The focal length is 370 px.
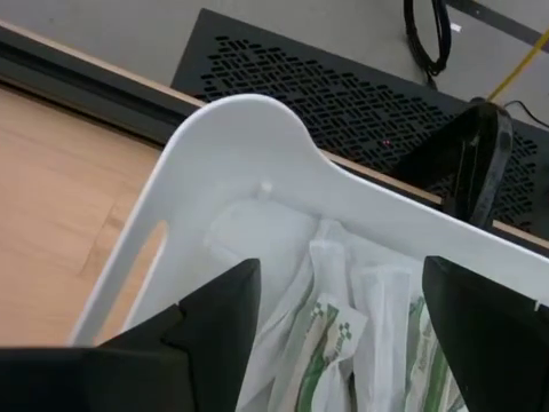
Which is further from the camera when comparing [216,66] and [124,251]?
[216,66]

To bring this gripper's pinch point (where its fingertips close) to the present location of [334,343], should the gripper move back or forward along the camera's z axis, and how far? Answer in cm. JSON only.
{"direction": "forward", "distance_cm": 3.1}

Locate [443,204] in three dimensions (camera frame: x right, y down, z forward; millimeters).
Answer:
(80, -1, 169)

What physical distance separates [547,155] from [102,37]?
837 millimetres

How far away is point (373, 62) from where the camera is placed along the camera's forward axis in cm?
109.8

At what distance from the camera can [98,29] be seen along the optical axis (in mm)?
777

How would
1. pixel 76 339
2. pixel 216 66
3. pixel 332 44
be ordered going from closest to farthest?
pixel 76 339 < pixel 216 66 < pixel 332 44

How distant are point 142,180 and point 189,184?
0.063 metres

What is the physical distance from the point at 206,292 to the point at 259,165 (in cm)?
6.8

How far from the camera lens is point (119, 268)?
90mm

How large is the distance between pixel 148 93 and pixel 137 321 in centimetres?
9.4

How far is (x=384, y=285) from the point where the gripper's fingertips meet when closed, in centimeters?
4.4

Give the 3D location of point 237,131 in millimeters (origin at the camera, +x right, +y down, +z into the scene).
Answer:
(-11, -22, 112)

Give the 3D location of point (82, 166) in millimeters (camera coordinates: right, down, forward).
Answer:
(-84, -17, 169)

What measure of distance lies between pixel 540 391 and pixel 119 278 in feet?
0.293

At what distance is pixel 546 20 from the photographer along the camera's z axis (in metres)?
1.215

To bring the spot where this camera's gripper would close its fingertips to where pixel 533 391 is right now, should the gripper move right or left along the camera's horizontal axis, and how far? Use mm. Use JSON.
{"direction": "right", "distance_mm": 24}

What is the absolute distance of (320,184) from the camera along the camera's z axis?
0.141 metres

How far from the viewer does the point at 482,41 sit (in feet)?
3.826

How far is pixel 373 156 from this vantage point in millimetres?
476

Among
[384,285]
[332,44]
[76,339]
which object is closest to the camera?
[76,339]

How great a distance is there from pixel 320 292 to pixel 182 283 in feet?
0.195

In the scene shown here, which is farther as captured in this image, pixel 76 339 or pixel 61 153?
pixel 61 153

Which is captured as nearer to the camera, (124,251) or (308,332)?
(124,251)

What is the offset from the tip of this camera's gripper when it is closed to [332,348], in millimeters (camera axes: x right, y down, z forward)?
(2, 35, 31)

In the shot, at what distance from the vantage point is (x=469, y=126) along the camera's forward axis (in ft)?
0.574

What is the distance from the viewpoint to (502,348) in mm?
66
